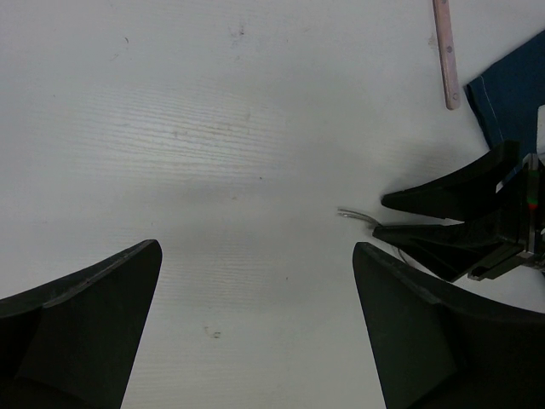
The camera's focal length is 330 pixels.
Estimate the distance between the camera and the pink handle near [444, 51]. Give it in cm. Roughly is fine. about 32 centimetres
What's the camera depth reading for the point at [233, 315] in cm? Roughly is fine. about 31 centimetres
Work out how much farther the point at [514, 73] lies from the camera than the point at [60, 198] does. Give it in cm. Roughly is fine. about 7 centimetres
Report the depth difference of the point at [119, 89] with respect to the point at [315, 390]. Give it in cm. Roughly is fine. about -7 centimetres
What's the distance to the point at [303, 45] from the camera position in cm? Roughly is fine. about 30 centimetres
